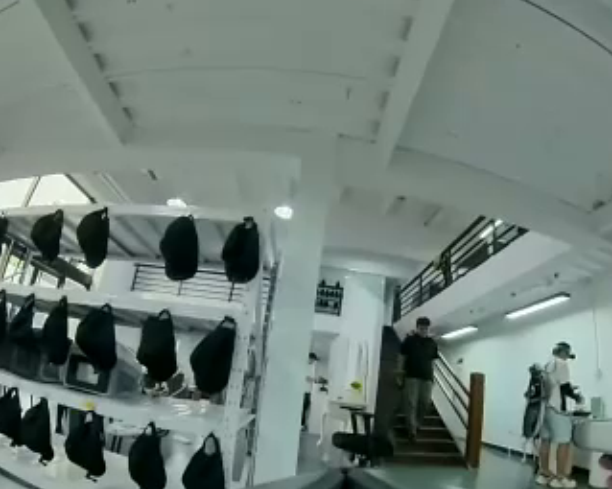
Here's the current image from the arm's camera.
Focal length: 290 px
Need to know how much deeper the spot at [449, 461] is than the spot at [294, 259].
A: 0.96 meters B: 1.53 meters C: 0.60 meters D: 2.44 meters
A
How far back from the lens is the spot at [574, 468]?
A: 2.01 meters B: 1.41 meters
A
Where along the depth axis is the spot at [534, 480], counting from the camera?
A: 3.74 meters B: 1.90 meters
B
